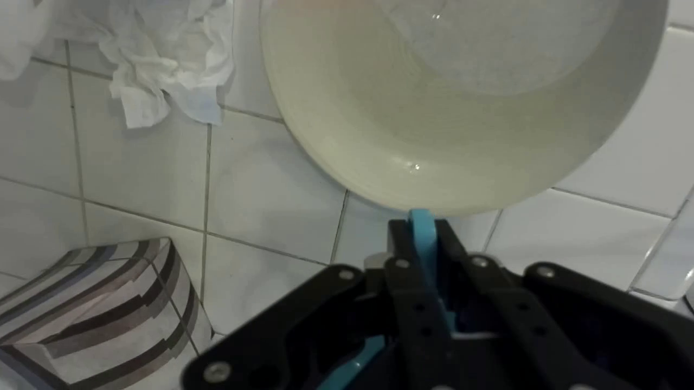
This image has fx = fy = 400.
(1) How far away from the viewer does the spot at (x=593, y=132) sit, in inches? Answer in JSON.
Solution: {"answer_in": 9.0}
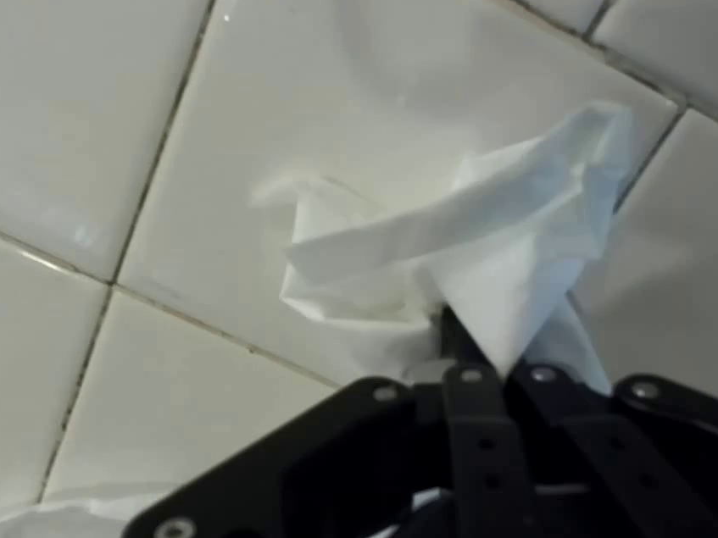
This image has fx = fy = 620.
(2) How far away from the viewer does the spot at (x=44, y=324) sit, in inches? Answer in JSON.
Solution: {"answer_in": 7.2}
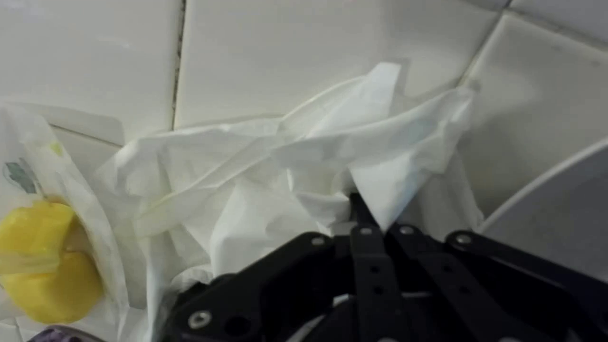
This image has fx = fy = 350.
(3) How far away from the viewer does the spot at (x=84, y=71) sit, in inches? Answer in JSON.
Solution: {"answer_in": 5.9}
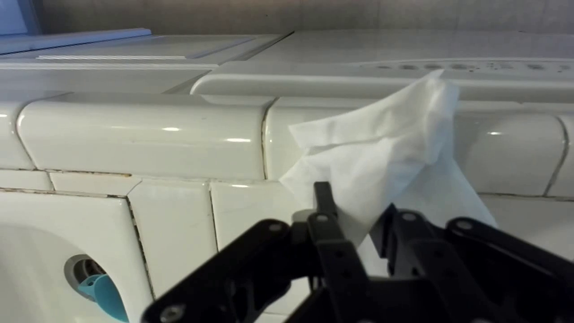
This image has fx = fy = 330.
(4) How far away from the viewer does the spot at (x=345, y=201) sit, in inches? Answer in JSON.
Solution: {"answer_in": 5.9}
